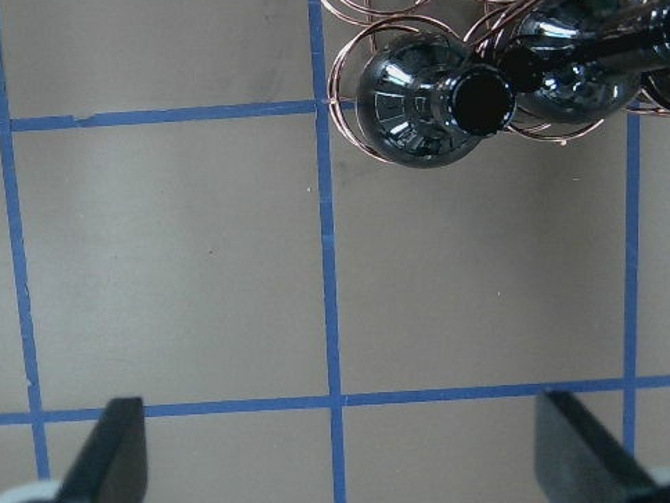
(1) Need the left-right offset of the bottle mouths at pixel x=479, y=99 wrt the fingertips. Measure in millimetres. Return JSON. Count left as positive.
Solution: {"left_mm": -58}
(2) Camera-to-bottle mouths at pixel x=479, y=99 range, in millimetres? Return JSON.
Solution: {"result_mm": 235}
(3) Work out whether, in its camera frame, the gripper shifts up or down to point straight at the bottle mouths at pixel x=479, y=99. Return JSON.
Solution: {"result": "up"}
